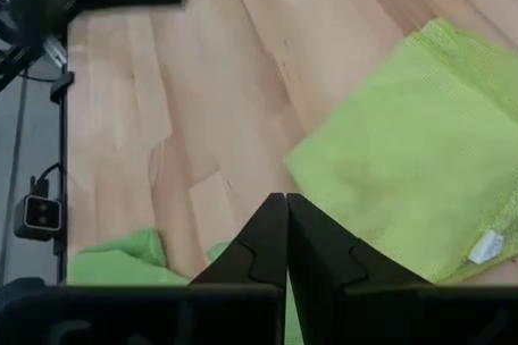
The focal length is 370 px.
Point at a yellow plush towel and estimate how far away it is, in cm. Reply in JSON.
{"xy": [437, 165], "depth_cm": 25.6}
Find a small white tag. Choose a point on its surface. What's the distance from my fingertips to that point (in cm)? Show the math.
Where the fingertips would meet: pixel (289, 206), depth: about 10.9 cm
Small white tag: pixel (489, 247), depth: about 22.2 cm
Ahead = object depth - fingertip depth = 22.2 - 10.9 = 11.3 cm
Right of the fingertips: about 13.3 cm
Down from the fingertips: about 4.5 cm
Distance = sqrt(ahead^2 + right^2 + down^2) = sqrt(11.3^2 + 13.3^2 + 4.5^2) = 18.0 cm
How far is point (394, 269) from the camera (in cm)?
6.3
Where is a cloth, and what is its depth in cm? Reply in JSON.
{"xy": [125, 261], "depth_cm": 36.3}
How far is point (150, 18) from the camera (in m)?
0.546
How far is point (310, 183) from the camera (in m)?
0.304
